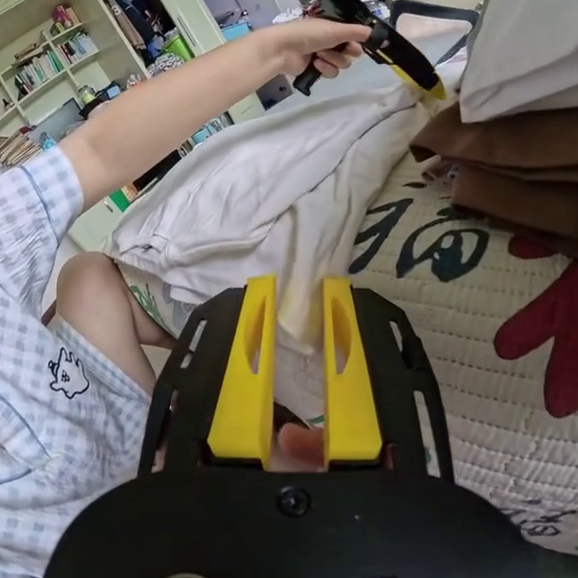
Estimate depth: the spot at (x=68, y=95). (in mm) 1699
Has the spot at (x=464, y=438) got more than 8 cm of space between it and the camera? yep
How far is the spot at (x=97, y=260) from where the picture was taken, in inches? 19
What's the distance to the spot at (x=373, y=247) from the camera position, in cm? 21
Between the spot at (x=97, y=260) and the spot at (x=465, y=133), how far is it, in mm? 621
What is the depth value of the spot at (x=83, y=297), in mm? 465
